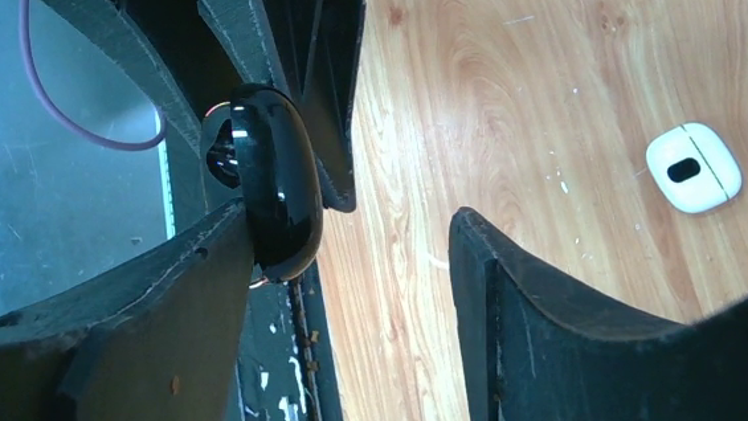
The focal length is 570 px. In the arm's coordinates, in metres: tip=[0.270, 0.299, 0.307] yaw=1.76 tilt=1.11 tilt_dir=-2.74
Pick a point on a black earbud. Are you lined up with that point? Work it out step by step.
Black earbud: pixel (260, 158)
Going straight down, the gripper lands at: (528, 237)
Error right in the image: about -0.018 m
Error up in the image: about 0.013 m
Image right, in the arm's axes = (cos(yaw), sin(yaw)) = (cos(1.76), sin(1.76)) = (-0.188, 0.982)
Image up, in the arm's axes = (-sin(yaw), cos(yaw)) = (-0.982, -0.188)
Move = error right * image right + error up * image up = -0.018 * (-0.188, 0.982) + 0.013 * (-0.982, -0.188) = (-0.009, -0.020) m
Goal = tip + move = (0.270, 0.299) + (-0.009, -0.020) = (0.261, 0.279) m
Length of the move = sqrt((-0.009)^2 + (-0.020)^2) = 0.022 m
Lined up (within 0.02 m)? 0.022 >= 0.02, so no
